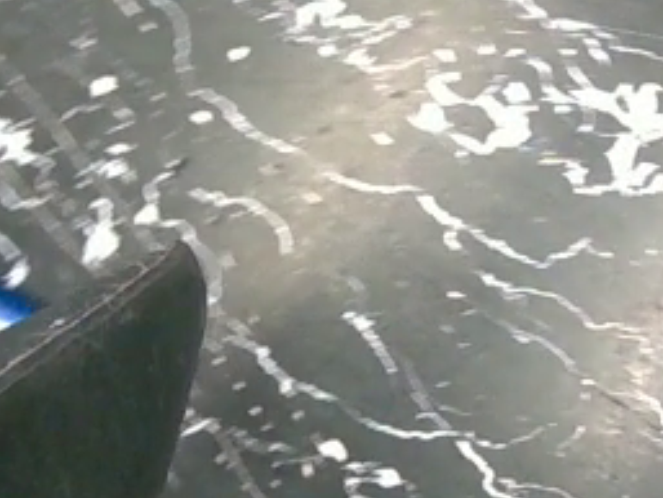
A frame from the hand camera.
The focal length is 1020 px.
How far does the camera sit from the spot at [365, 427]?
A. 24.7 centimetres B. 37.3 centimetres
B.
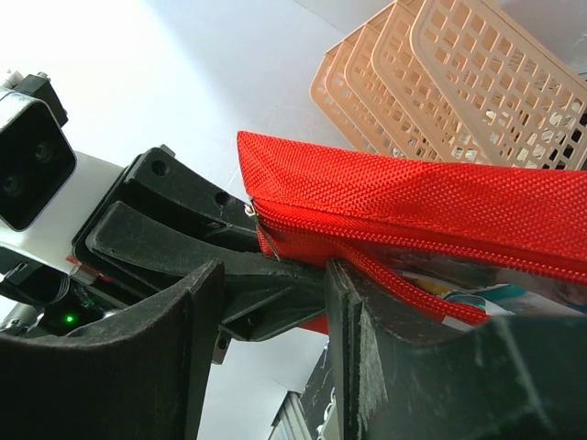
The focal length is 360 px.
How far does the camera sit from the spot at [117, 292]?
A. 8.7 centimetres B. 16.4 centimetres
B.
